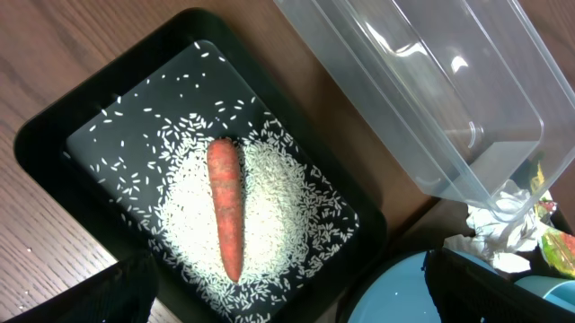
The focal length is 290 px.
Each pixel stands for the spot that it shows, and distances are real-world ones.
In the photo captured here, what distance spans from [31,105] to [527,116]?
1.502ft

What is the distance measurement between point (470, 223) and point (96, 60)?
16.64 inches

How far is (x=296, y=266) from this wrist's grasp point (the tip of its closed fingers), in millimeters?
211

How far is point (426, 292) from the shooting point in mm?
325

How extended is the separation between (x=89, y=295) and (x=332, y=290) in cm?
24.6

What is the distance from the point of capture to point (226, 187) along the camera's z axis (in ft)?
0.84

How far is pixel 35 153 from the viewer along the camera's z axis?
23.4cm

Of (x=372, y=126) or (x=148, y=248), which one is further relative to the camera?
(x=372, y=126)

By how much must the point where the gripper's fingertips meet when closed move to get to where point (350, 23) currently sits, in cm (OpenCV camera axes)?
(4.5, -13.4, 11.5)

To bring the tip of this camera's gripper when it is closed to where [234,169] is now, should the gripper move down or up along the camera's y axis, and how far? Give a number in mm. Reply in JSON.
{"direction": "up", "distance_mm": 27}

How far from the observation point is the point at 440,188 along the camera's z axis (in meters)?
0.29

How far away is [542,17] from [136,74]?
49.3 centimetres

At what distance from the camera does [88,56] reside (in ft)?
0.82

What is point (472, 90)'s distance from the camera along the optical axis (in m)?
0.32

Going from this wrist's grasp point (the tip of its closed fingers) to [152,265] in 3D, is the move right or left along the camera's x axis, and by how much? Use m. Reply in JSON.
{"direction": "left", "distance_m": 0.045}

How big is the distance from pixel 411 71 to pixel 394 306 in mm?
260

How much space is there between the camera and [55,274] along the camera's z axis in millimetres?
248

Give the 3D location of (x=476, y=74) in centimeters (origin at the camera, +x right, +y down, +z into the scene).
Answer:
(19.7, -9.3, 30.4)

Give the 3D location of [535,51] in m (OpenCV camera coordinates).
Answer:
(0.212, -0.096, 0.250)

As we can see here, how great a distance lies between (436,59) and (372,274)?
0.819ft

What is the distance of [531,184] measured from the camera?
0.25 m

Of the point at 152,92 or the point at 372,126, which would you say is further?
the point at 372,126

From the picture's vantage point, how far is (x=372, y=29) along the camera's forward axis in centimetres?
31.4

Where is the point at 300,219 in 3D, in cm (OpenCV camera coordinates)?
(1.1, 5.8, 29.4)
